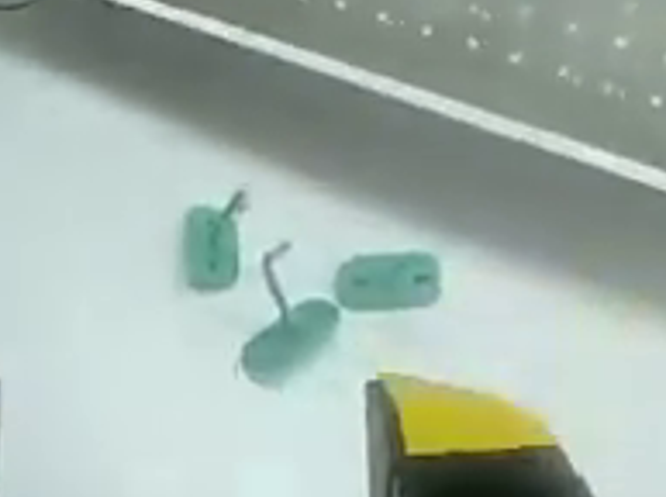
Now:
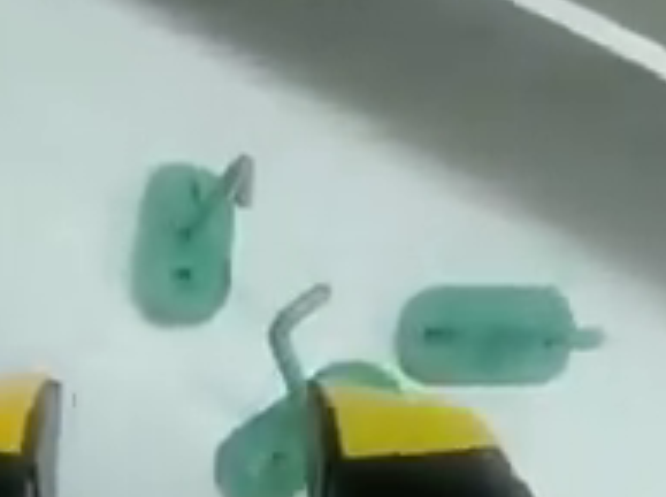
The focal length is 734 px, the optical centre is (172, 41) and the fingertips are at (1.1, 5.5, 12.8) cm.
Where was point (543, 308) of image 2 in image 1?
[419, 260]
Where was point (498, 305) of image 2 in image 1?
[396, 262]
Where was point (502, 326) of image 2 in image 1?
[397, 273]
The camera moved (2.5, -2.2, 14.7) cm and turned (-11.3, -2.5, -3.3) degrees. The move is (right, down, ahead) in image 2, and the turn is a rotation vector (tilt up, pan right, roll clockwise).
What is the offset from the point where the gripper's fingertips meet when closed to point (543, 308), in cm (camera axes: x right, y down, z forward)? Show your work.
In image 1: (419, 260)
Lens distortion: large, but it has little effect on this depth
Without the rotation = (419, 260) rotated by (11.3, 2.5, 3.3) degrees = (436, 126)
Shift in y = 126 - 308 = -182 px
Pixels from centre = 126 - 41 = 85 px
Depth = (focal length × move down - pixels from centre × move ahead) / shift = (734 × (-2.2) - 85 × 14.7) / (-182) = (-1614.8 - 1249.5) / (-182) = -2864.3 / (-182) = 15.7 cm
Right of the camera ≈ 9.2 cm
Down from the camera ≈ 6.7 cm
From the fingertips = (right, down, depth) - fingertips = (9.2, 6.7, 15.7) - (1.1, 5.5, 12.8) = (8.1, 1.2, 2.9) cm
Between the fingers? no
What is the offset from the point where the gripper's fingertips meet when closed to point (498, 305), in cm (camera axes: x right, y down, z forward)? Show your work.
In image 1: (396, 262)
Lens distortion: large, but it has little effect on this depth
Without the rotation = (396, 262) rotated by (11.3, 2.5, 3.3) degrees = (413, 126)
Shift in y = 126 - 305 = -179 px
Pixels from centre = 126 - 41 = 85 px
Depth = (focal length × move down - pixels from centre × move ahead) / shift = (734 × (-2.2) - 85 × 14.7) / (-179) = (-1614.8 - 1249.5) / (-179) = -2864.3 / (-179) = 16.0 cm
Right of the camera ≈ 8.1 cm
Down from the camera ≈ 6.5 cm
From the fingertips = (right, down, depth) - fingertips = (8.1, 6.5, 16.0) - (1.1, 5.5, 12.8) = (7.0, 1.0, 3.2) cm
Between the fingers? no
